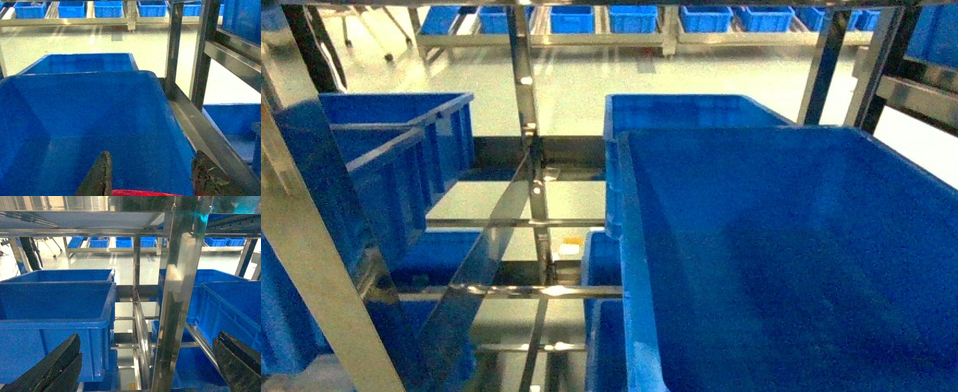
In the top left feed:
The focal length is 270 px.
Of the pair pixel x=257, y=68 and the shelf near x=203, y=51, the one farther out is the shelf near x=203, y=51.
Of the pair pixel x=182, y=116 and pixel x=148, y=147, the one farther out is pixel x=182, y=116.
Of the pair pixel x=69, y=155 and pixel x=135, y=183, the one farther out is pixel x=69, y=155.
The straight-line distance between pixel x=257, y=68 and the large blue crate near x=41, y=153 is 53 cm.
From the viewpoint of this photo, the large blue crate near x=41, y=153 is 61 cm away.
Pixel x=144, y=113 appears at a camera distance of 64 cm.
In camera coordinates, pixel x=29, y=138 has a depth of 64 cm.
